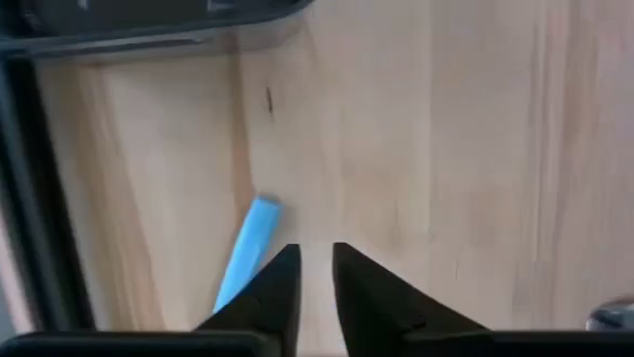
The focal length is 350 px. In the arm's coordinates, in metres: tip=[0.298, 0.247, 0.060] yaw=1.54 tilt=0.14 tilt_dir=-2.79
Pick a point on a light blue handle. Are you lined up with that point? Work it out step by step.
Light blue handle: pixel (250, 248)
Where the gripper would land: (316, 207)
Offset right in the image ≈ -0.032 m
Offset up in the image ≈ -0.020 m
Image right, in the arm's axes = (cos(yaw), sin(yaw)) = (cos(1.54), sin(1.54)) = (0.031, 1.000)
Image up, in the arm's axes = (-sin(yaw), cos(yaw)) = (-1.000, 0.031)
Move = offset right × image right + offset up × image up = -0.032 × (0.031, 1.000) + (-0.020) × (-1.000, 0.031) = (0.019, -0.033) m
Target = tip + move = (0.298, 0.247) + (0.019, -0.033) = (0.317, 0.214) m
Distance to move = √(0.019² + (-0.033)²) = 0.038 m
Lined up (within 0.02 m)? 0.038 ≥ 0.02, so no
